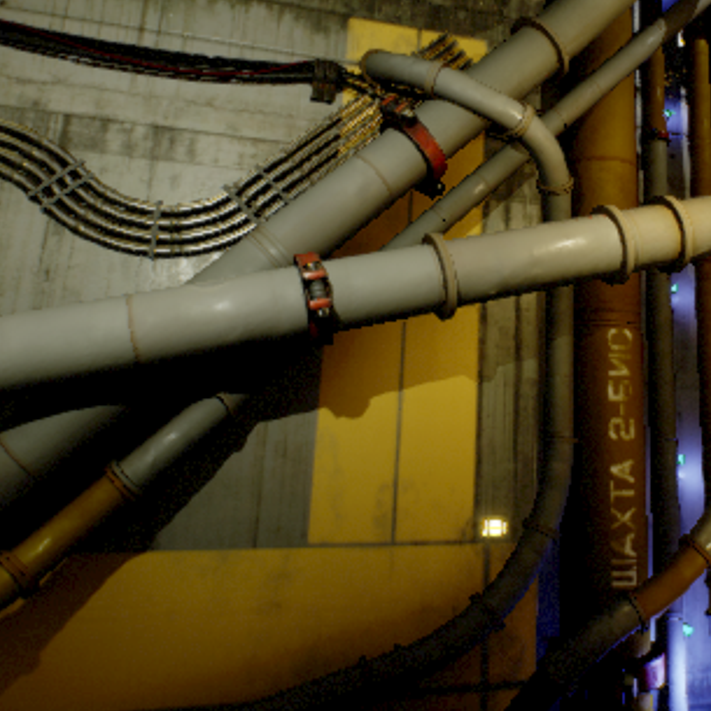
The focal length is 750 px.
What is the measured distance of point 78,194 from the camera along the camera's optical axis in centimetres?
604

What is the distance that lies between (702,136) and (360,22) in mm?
3625

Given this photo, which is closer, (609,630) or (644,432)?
(609,630)

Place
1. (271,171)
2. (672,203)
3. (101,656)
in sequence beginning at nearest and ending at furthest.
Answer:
(672,203) < (101,656) < (271,171)

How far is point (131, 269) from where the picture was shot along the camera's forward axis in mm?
6125

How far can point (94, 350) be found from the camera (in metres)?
4.88

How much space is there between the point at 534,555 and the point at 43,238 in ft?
14.7

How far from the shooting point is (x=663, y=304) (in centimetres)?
672

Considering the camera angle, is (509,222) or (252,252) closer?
(252,252)

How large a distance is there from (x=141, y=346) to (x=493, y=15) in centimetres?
444

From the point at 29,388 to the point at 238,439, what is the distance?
164 centimetres

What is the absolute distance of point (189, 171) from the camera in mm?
6233

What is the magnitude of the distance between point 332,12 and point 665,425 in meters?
4.83

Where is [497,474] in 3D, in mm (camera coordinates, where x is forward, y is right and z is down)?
(6361, 1217, 969)

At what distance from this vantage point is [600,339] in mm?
6328

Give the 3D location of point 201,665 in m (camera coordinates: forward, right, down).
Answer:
(6.00, -1.01, 2.13)

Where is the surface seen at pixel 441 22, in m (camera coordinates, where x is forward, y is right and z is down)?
(6.61, 0.79, -3.14)

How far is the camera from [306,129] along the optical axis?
20.9 ft

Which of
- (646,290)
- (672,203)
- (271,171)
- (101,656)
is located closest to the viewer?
(672,203)

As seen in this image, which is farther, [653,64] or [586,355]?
[653,64]

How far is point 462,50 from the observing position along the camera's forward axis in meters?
6.53

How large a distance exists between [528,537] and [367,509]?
130 cm

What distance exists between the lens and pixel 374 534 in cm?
621
